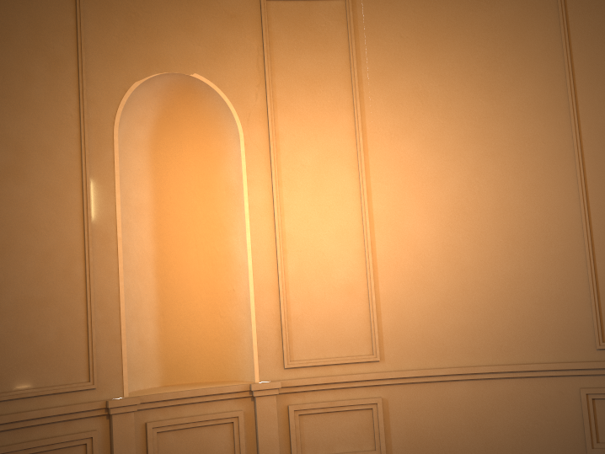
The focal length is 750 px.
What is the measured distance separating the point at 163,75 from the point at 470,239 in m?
2.54

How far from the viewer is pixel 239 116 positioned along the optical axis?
553 centimetres

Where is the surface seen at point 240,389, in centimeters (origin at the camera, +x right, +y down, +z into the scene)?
(-43, 114, 524)

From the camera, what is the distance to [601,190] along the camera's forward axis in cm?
525

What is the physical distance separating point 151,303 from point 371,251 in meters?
1.68

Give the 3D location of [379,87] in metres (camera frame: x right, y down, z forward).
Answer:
(0.59, -1.07, 5.71)

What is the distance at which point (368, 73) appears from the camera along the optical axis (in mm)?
5722

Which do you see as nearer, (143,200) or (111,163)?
(111,163)

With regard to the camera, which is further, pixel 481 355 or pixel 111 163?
pixel 481 355

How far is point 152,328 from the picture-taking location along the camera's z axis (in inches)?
217

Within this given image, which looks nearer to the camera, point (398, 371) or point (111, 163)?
point (111, 163)

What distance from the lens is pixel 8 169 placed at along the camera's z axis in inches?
182

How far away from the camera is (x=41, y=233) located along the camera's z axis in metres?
4.73

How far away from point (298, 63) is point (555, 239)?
230 centimetres

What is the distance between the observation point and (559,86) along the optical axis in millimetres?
5418

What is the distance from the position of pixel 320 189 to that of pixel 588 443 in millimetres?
2585

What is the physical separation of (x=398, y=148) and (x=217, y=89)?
56.1 inches

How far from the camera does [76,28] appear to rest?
506 cm

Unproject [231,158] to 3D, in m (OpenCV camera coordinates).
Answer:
(-0.54, -0.52, 5.64)

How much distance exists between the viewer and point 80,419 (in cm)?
474

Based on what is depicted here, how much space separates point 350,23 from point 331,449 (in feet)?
10.5
